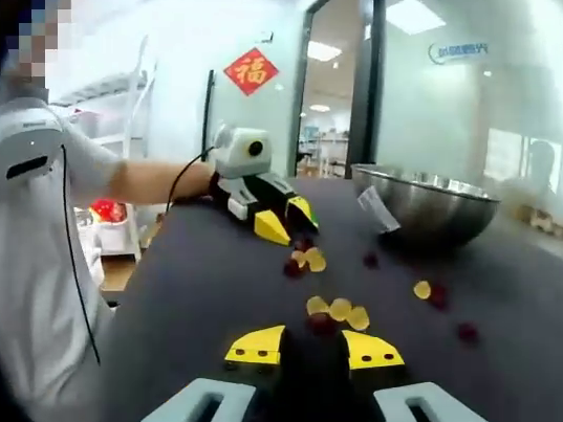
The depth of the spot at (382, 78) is 30.1 inches.
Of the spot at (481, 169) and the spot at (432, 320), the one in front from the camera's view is the spot at (432, 320).
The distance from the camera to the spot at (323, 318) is 5.0 inches.
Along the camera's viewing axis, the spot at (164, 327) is 4.4 inches out.
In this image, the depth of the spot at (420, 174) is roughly 12.3 inches.
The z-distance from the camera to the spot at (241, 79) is 62.2 inches.
